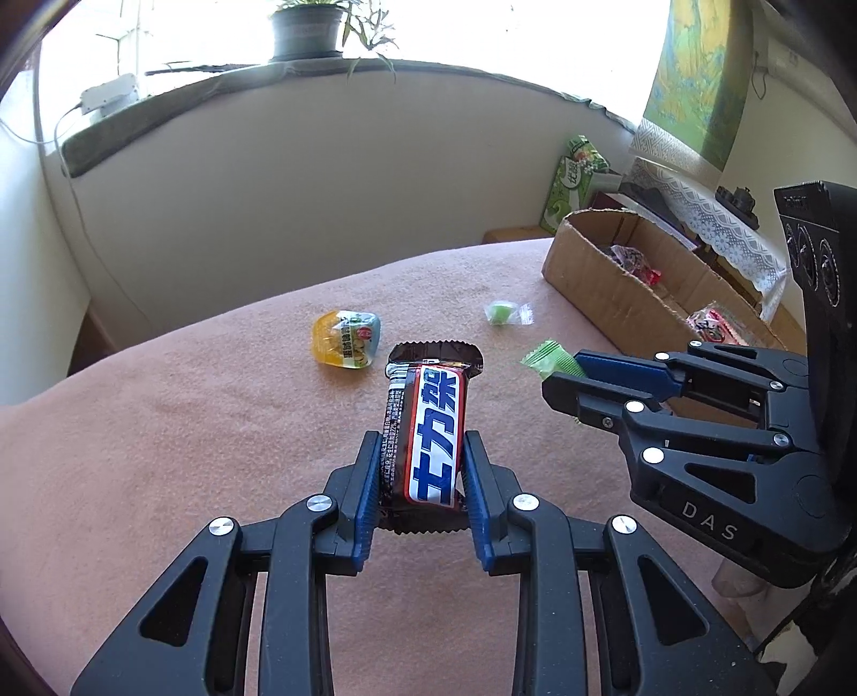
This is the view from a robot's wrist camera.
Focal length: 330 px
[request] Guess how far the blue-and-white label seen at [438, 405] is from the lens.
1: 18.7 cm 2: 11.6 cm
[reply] 2
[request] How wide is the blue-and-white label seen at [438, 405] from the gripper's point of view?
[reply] 1.7 cm
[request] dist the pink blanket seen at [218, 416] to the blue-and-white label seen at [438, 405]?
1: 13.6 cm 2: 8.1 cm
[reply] 1
